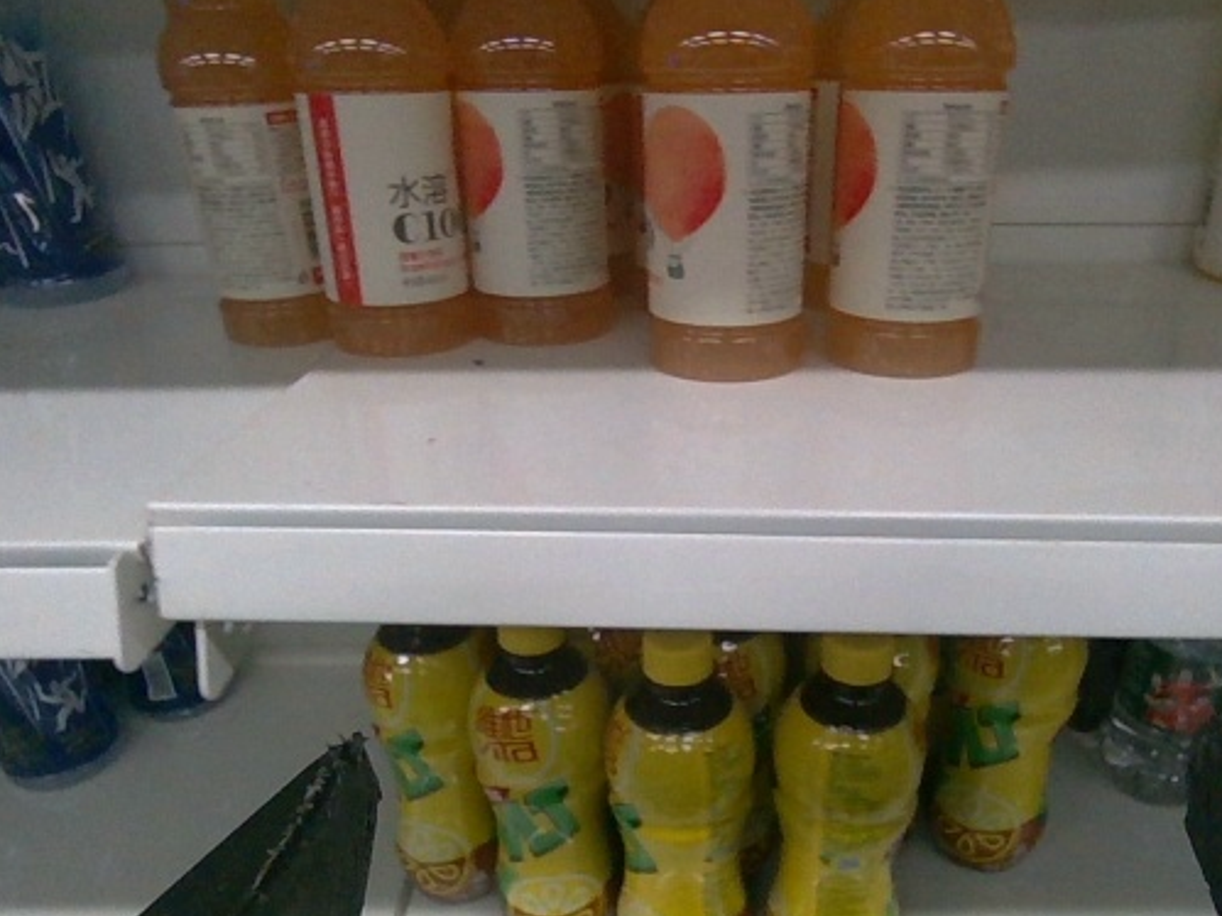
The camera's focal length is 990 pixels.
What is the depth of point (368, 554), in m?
0.290
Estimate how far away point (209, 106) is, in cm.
41.2
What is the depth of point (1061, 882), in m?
0.556
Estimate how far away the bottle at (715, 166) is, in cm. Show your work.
Physical span ~ 6.0 cm
Opposite edges: (645, 166), (806, 166)
Apparent span = 806 - 645 = 161 px
Depth = focal length * physical span / apparent span = 990 * 6.0 / 161 = 36.9 cm
